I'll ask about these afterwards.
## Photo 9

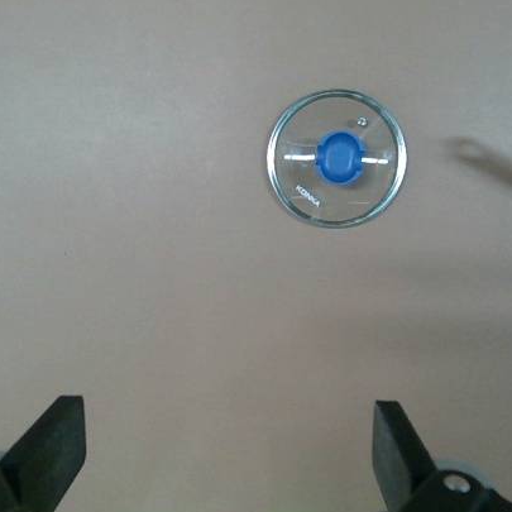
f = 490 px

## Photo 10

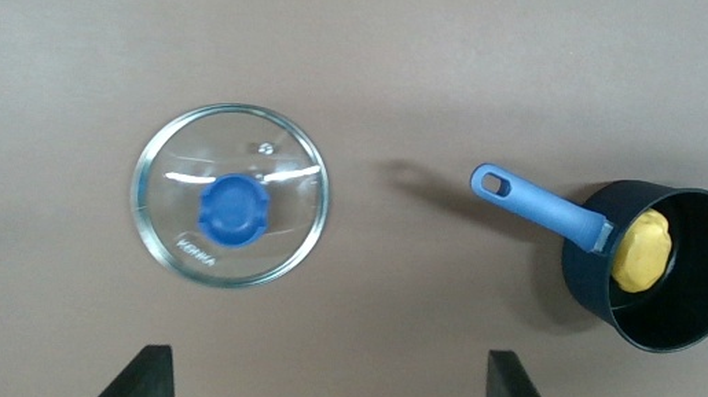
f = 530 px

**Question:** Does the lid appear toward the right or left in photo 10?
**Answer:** Left

